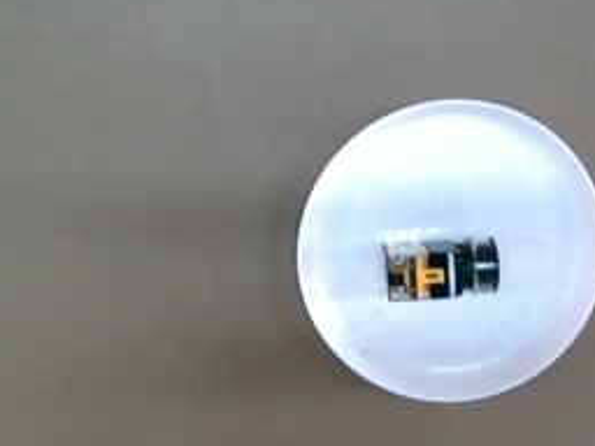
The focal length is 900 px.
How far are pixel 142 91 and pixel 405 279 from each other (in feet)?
0.63

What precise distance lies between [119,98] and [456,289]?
0.23 m

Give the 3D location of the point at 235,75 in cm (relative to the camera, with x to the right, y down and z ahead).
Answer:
(-3.6, -8.7, 53.7)

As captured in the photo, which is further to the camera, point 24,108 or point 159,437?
point 159,437

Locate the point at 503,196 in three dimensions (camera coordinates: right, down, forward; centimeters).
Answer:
(12.4, -1.6, 54.0)

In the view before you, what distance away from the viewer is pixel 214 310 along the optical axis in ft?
1.85

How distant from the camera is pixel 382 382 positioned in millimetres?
553

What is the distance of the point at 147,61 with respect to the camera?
1.762ft

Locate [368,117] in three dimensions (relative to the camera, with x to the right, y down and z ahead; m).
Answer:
(0.042, -0.063, 0.540)

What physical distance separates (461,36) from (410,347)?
0.626ft

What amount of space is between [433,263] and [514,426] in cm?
13.6

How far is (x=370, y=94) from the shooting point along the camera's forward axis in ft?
1.76

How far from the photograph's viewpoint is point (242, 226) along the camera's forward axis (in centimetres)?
55.4

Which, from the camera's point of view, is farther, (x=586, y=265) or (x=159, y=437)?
(x=159, y=437)

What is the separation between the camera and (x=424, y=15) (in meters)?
0.53

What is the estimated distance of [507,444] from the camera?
1.886 ft

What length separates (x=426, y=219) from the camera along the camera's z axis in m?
0.54

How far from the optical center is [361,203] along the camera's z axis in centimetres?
54.2

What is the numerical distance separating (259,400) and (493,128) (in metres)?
0.22

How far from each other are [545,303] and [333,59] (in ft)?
0.65
